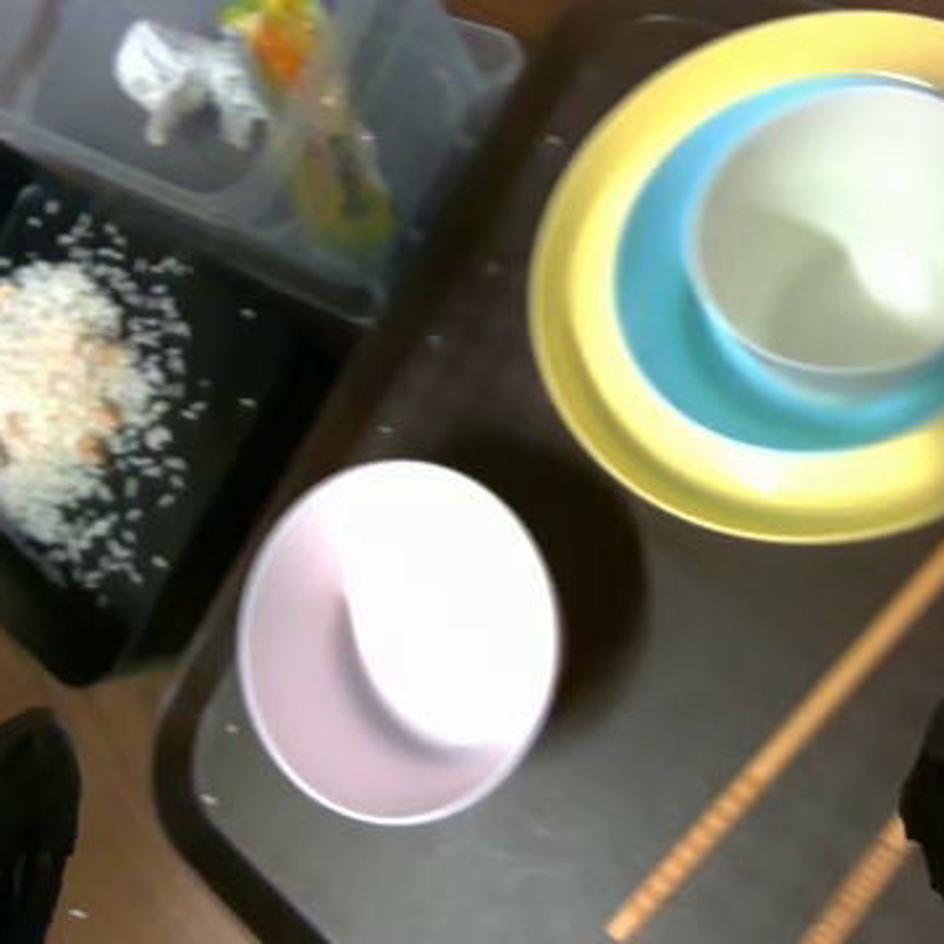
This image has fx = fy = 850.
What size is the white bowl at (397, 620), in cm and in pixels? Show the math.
Actual span: about 11.9 cm
Edge pixels: (398, 462), (398, 822)
Span in the image = 822 - 462 = 360 px
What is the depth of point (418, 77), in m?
0.33
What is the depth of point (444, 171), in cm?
36.1
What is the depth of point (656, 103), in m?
0.32
